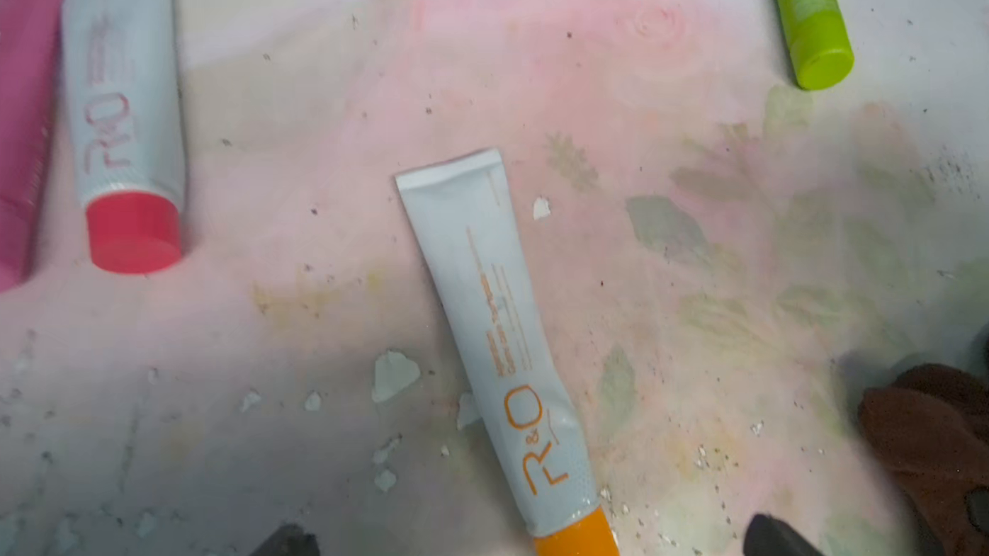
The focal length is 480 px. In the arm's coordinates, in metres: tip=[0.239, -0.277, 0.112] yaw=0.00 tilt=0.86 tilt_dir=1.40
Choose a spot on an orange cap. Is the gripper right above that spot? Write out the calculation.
Orange cap: at (579, 555)
Where the gripper would land: (482, 490)
Offset right in the picture ≈ 0.034 m
Offset up in the picture ≈ -0.019 m
Picture right, in the arm's axes = (cos(yaw), sin(yaw)) = (cos(0.00), sin(0.00)) = (1.000, 0.000)
Picture up, in the arm's axes = (-sin(yaw), cos(yaw)) = (0.000, 1.000)
Move = offset right × picture right + offset up × picture up = 0.034 × (1.000, 0.000) + (-0.019) × (0.000, 1.000) = (0.034, -0.019) m
Goal = tip + move = (0.239, -0.277) + (0.034, -0.019) = (0.273, -0.296) m
Distance to move = √(0.034² + (-0.019)²) = 0.039 m
Lined up (within 0.02 m)? 0.039 ≥ 0.02, so no
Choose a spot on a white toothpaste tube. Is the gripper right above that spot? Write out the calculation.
White toothpaste tube: at (504, 349)
Where the gripper would land: (482, 490)
Offset right in the picture ≈ 0.008 m
Offset up in the picture ≈ 0.051 m
Picture right, in the arm's axes = (cos(yaw), sin(yaw)) = (cos(0.00), sin(0.00)) = (1.000, 0.000)
Picture up, in the arm's axes = (-sin(yaw), cos(yaw)) = (0.000, 1.000)
Move = offset right × picture right + offset up × picture up = 0.008 × (1.000, 0.000) + 0.051 × (0.000, 1.000) = (0.008, 0.051) m
Goal = tip + move = (0.239, -0.277) + (0.008, 0.051) = (0.247, -0.226) m
Distance to move = √(0.008² + 0.051²) = 0.052 m
Lined up (within 0.02 m)? 0.052 ≥ 0.02, so no
